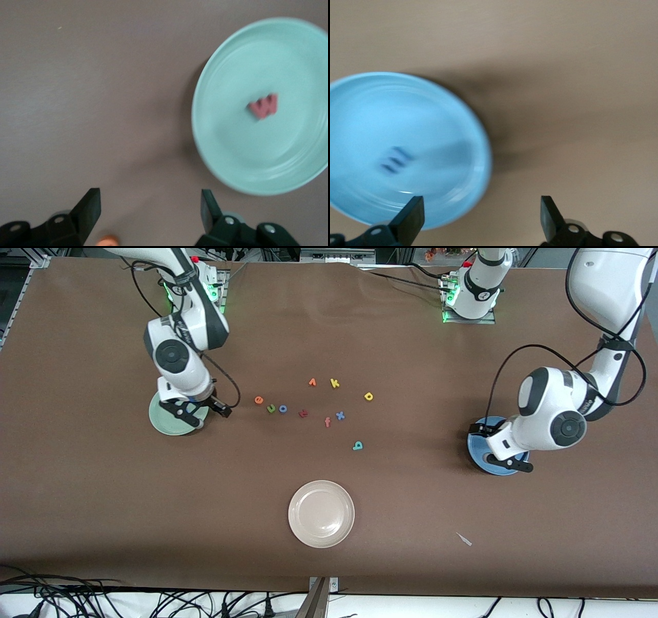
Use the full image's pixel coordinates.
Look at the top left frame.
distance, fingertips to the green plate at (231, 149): 0.124 m
